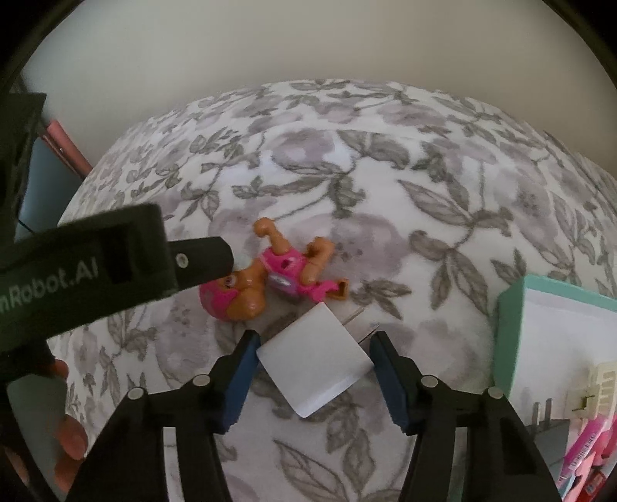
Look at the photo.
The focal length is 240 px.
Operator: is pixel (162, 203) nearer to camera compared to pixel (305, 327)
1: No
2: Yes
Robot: 1
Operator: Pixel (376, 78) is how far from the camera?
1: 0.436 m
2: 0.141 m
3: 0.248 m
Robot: 3
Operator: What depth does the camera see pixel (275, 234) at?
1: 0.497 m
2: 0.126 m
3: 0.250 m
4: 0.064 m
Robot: 2
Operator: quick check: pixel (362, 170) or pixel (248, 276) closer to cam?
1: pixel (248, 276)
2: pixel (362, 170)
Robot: 1
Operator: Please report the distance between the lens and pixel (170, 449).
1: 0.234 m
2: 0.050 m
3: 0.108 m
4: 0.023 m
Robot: 3
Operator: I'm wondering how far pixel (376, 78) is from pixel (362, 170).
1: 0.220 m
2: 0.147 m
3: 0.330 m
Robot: 1
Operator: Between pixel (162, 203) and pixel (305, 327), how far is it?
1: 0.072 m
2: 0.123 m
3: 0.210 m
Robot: 3
